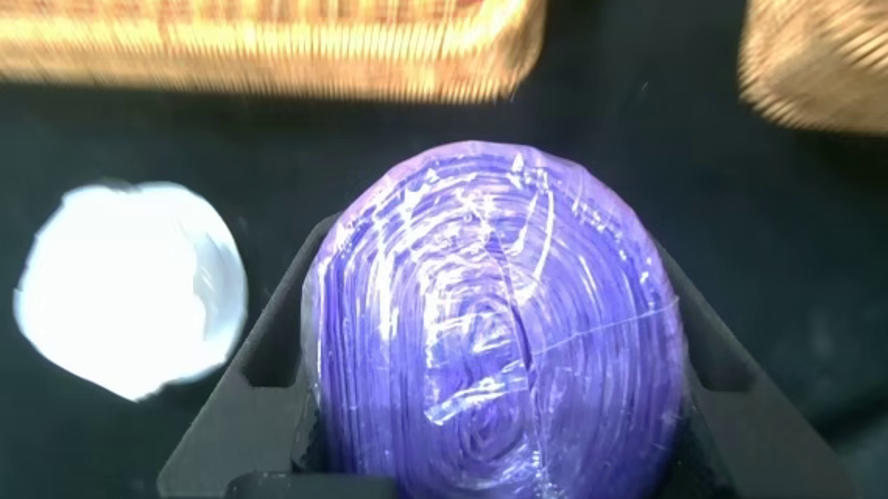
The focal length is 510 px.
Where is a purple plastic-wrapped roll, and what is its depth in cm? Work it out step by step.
Location: (493, 340)
Opposite edges: (303, 331), (681, 331)
Apparent size = 681 − 303 = 378 px
Actual size ≈ 6.6 cm
Depth = focal length × actual size ÷ apparent size = 510 × 6.6 ÷ 378 = 8.9 cm
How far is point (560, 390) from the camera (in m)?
0.081
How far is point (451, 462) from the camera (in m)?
0.080
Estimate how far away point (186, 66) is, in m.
0.219
